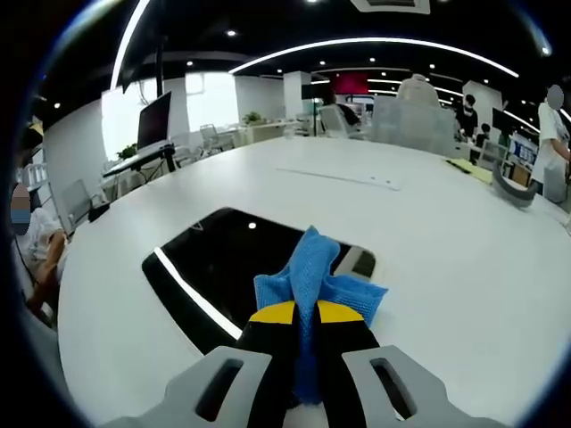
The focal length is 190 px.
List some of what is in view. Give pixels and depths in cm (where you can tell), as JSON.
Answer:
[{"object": "cloth", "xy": [312, 272], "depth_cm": 12.0}, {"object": "mirror", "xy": [213, 263]}]

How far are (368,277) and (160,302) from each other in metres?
0.192

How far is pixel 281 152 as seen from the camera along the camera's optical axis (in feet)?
2.117

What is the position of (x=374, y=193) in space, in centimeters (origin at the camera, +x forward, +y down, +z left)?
(30.3, -4.5, -13.1)

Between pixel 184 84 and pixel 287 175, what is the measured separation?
5184 millimetres

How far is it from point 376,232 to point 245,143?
12.987 feet

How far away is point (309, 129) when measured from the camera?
4083 millimetres

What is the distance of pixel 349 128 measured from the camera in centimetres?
183.3

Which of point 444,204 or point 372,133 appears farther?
point 372,133

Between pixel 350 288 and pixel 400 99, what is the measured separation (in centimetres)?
104.7

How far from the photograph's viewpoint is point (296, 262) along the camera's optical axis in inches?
5.16

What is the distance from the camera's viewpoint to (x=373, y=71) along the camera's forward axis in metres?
4.514

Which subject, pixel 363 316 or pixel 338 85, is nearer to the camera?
pixel 363 316

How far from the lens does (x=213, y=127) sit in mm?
3470

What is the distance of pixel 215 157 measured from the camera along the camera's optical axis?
0.721 meters

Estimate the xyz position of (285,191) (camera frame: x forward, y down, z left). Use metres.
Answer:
(0.329, -0.049, 0.022)

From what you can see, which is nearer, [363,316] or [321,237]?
[363,316]

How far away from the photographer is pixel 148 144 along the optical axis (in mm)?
613
